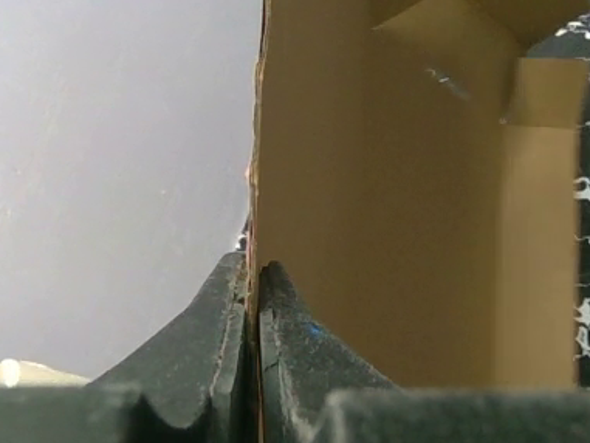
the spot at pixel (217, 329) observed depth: 9.9 centimetres
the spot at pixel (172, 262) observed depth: 78.4 centimetres
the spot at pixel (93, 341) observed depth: 73.1 centimetres
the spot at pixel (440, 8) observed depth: 47.4 centimetres
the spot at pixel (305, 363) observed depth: 8.7 centimetres
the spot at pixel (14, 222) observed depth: 65.8 centimetres
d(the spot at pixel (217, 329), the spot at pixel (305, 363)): 1.8 centimetres
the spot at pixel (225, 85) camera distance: 80.0 centimetres
